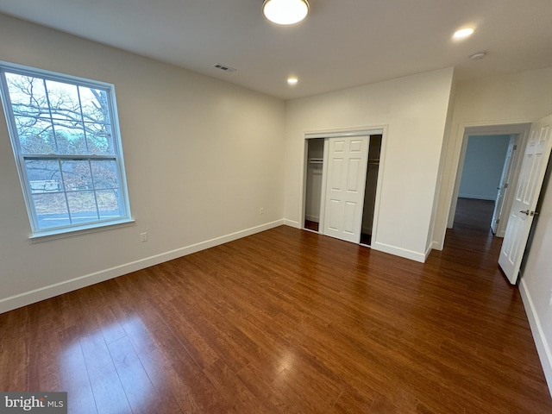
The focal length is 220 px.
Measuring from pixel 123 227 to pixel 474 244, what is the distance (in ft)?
19.1

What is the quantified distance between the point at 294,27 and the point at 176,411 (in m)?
3.06

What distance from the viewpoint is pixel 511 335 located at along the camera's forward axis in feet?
6.53

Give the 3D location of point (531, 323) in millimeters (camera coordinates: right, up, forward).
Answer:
(2411, -1102, 2098)

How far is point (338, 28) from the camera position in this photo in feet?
6.71

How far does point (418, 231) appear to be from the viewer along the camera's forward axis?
10.9 ft

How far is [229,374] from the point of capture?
158 cm

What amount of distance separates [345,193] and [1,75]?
4.45 m

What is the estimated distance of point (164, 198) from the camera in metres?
3.16

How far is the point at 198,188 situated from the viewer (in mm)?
3512

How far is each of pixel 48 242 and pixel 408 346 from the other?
11.8 feet

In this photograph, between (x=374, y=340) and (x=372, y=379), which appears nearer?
(x=372, y=379)

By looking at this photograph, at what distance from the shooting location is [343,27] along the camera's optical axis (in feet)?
6.61

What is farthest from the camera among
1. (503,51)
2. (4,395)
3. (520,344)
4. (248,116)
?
(248,116)

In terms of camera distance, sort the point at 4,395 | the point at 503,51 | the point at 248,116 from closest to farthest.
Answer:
the point at 4,395 < the point at 503,51 < the point at 248,116

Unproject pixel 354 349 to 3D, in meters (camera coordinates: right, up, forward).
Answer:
(0.64, -1.17, 1.82)

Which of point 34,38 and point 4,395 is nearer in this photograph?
point 4,395

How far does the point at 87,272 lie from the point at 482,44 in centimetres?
498

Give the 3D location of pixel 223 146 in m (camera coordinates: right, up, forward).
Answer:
(-0.87, 1.02, 3.72)

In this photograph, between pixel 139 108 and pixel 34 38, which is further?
pixel 139 108

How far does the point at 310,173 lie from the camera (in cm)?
537

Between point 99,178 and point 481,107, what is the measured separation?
529cm

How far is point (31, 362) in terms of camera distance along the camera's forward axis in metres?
1.64
